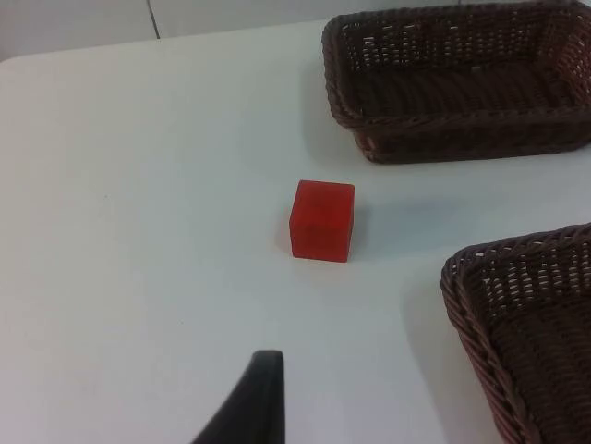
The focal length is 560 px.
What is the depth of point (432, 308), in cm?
45.4
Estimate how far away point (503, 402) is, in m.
0.342
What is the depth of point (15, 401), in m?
0.423
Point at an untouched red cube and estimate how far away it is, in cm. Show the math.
Position in the image: (321, 220)
Edge pixels: (318, 259), (325, 181)
Size in pixels = sqrt((325 - 318)**2 + (259 - 181)**2) = 78 px
Physical size ~ 6.7 cm
Distance = focal length * physical size / size in pixels = 560 * 6.7 / 78 = 48.1 cm
